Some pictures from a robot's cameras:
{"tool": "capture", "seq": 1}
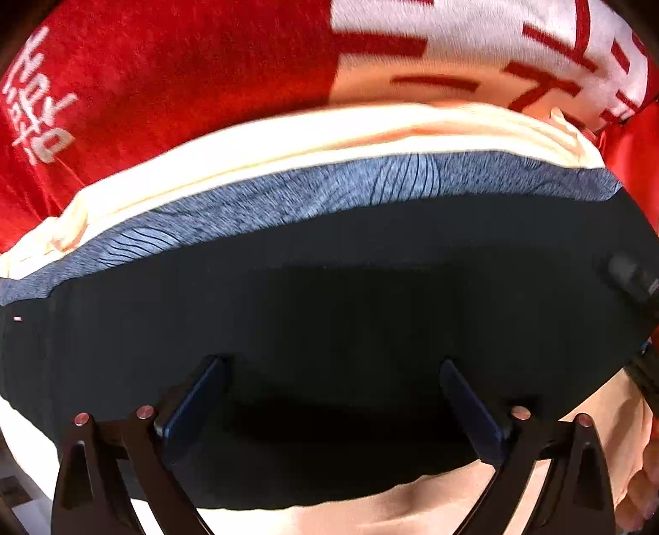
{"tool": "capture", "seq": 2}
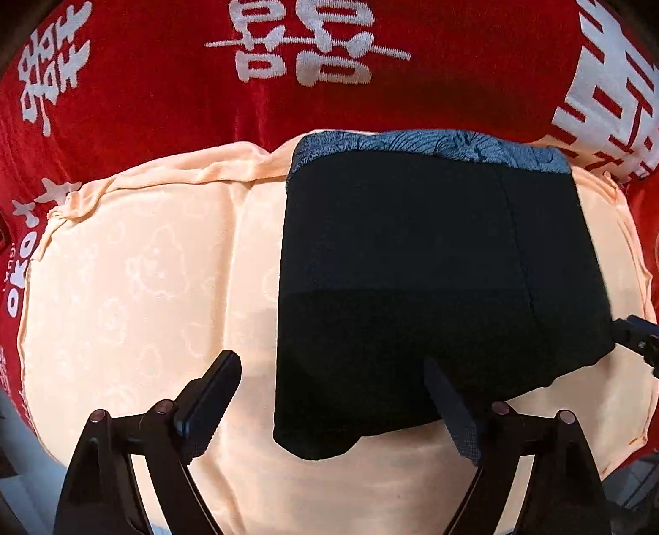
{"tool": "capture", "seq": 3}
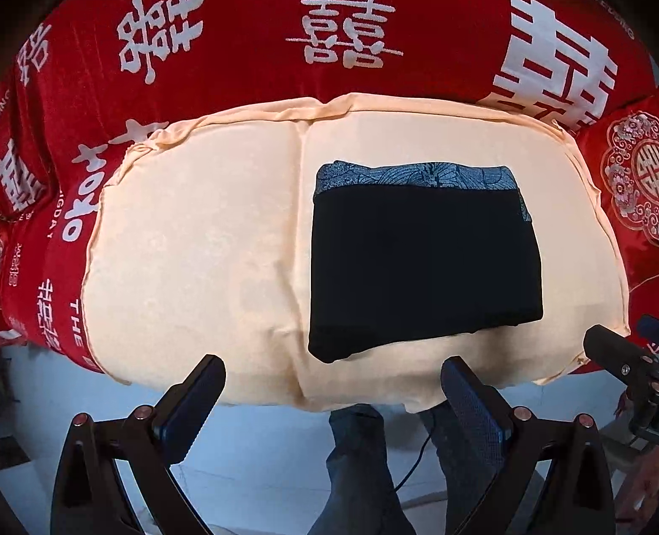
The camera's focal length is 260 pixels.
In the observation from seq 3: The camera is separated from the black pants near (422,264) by 9.5 in.
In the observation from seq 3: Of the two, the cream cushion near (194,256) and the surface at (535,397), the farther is the surface at (535,397).
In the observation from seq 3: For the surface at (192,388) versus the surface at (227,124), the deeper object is the surface at (227,124).
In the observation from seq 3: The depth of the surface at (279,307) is 12.9 in.
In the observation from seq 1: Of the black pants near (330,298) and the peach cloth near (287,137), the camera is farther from the peach cloth.
